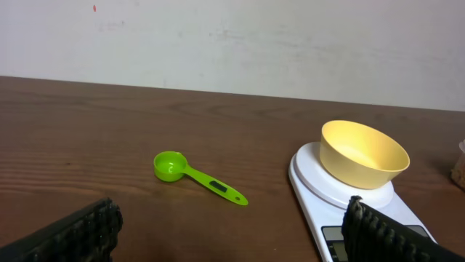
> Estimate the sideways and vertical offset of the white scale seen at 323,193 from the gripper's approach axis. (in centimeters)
right: 11.6 cm, down: 13.5 cm
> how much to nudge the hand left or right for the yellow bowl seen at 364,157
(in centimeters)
right: 20.5 cm
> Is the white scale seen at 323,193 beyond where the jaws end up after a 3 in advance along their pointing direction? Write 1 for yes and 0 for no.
1
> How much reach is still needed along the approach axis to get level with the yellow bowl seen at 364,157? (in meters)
0.244 m
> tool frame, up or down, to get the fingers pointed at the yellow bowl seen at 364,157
down
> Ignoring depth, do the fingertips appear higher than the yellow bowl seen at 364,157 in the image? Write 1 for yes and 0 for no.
0
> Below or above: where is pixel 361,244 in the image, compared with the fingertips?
below
